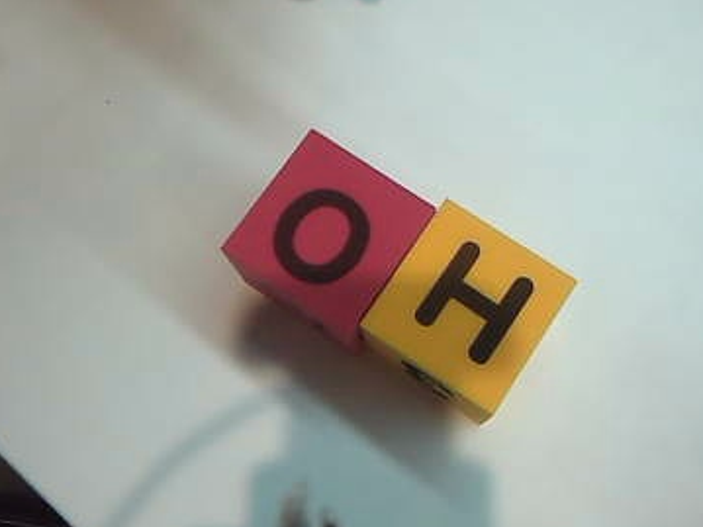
Say the depth of point (427, 441). A rough figure will do.
=> Roughly 32 cm
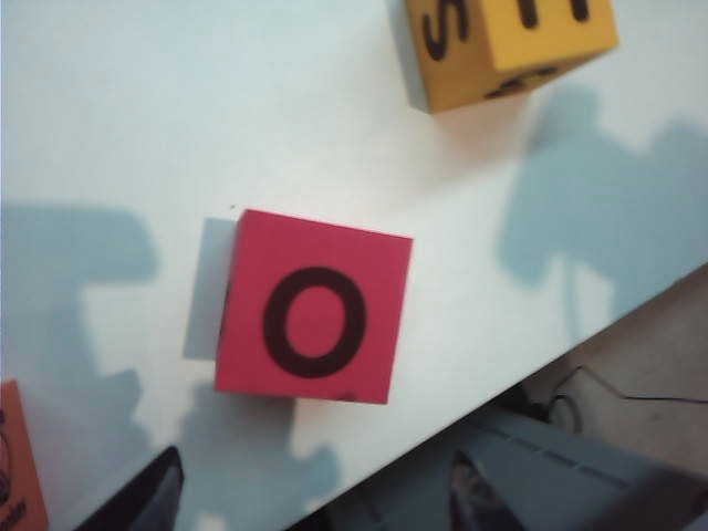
Say the depth of point (208, 228). A rough figure will do.
=> Roughly 18 cm
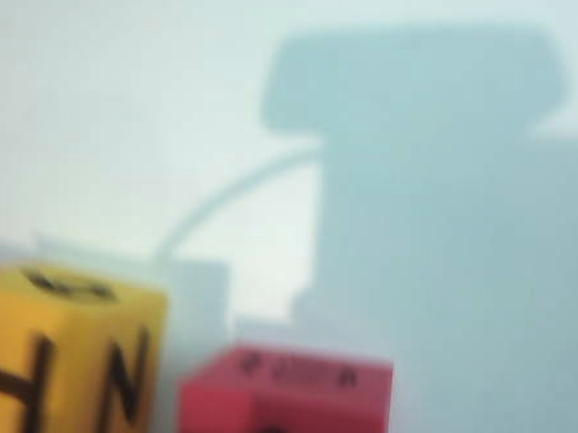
Say the depth of point (284, 213). A rough figure will do.
=> Roughly 18 cm
